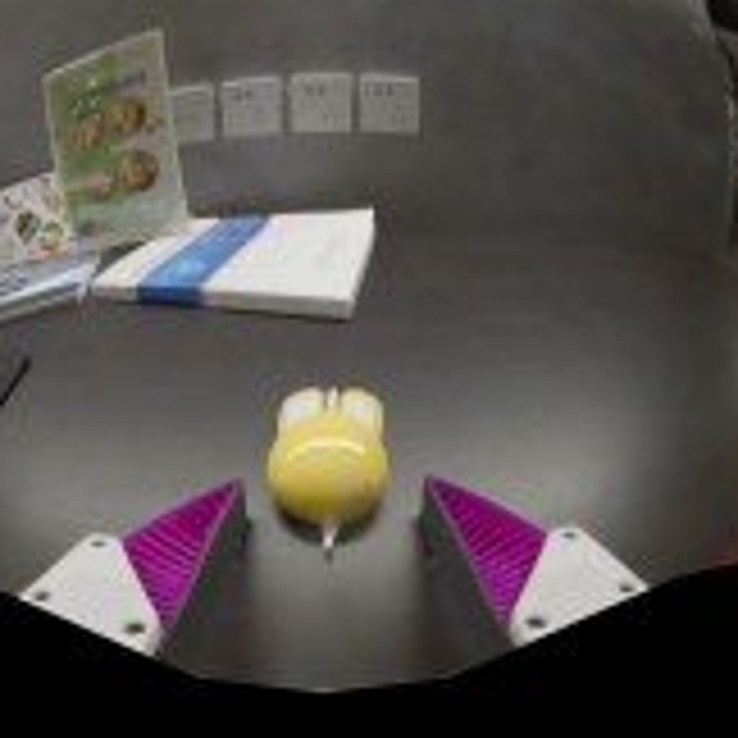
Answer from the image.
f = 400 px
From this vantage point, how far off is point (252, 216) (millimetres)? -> 569
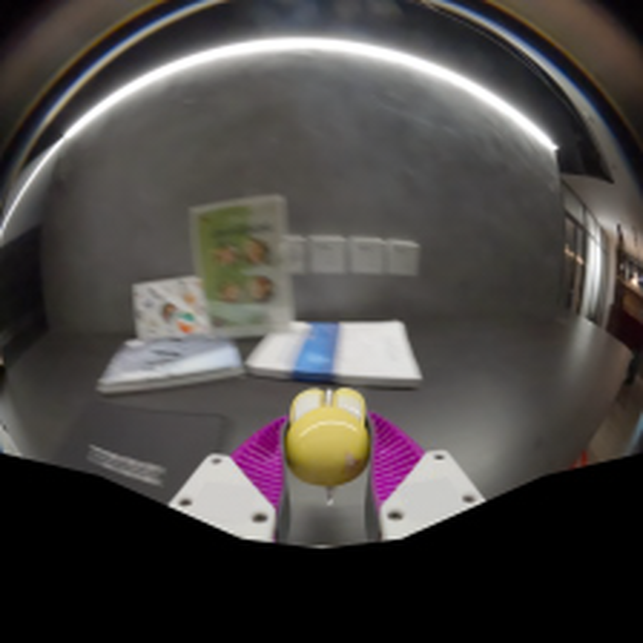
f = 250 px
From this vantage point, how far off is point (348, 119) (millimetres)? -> 501
